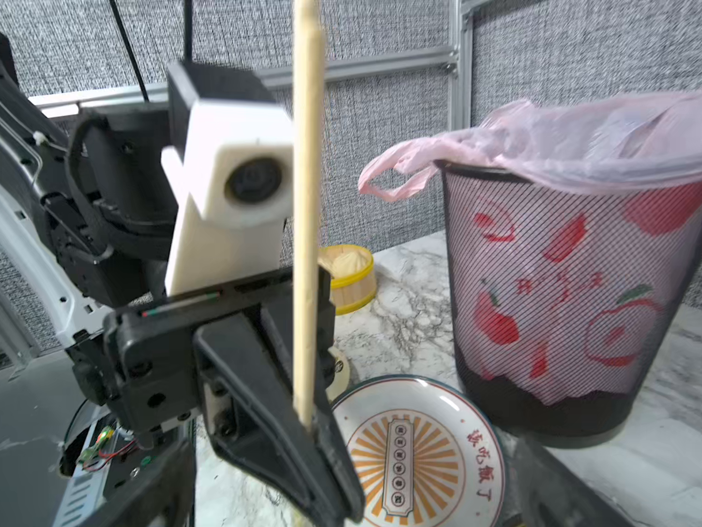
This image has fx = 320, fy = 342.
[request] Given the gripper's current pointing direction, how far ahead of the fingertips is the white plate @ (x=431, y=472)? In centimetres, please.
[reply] 14.4 cm
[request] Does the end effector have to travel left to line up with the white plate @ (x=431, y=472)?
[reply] no
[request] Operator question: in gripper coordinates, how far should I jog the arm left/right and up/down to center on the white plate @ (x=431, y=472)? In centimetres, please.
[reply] right by 7.5 cm and down by 22.0 cm
